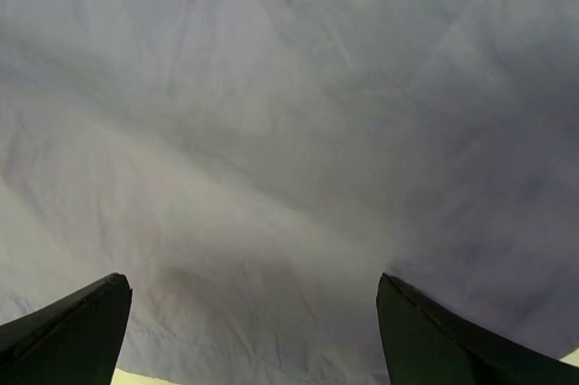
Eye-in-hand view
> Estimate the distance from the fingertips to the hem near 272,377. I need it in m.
That's about 0.064 m.
